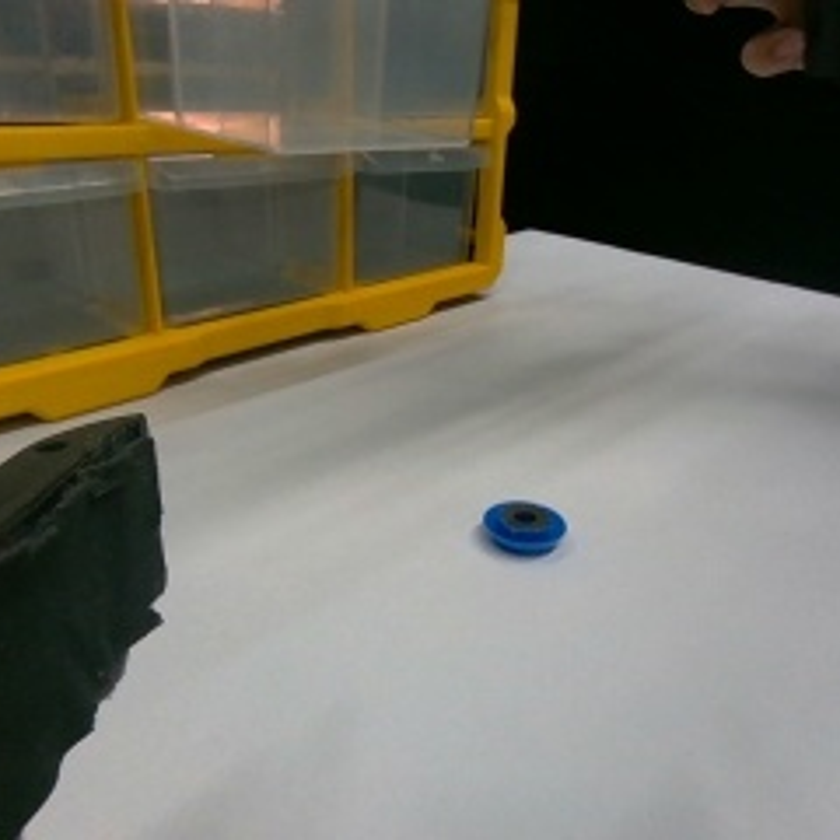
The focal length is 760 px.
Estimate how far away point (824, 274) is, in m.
0.652
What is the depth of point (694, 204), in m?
0.700
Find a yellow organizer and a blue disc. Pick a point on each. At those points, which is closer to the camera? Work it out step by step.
Yellow organizer: pixel (124, 155), depth ≈ 32.3 cm
Blue disc: pixel (526, 526), depth ≈ 26.6 cm
Comparison: 26.6 < 32.3
Closer to the camera: blue disc
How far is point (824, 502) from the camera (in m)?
0.311
